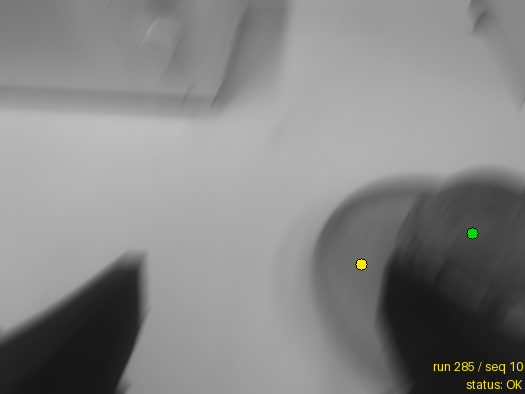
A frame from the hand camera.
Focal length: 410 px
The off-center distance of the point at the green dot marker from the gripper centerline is 0.159 m right.
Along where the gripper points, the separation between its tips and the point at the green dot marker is 0.167 m.
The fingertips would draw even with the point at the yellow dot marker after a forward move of 0.234 m.
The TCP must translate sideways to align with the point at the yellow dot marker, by 0.099 m right.
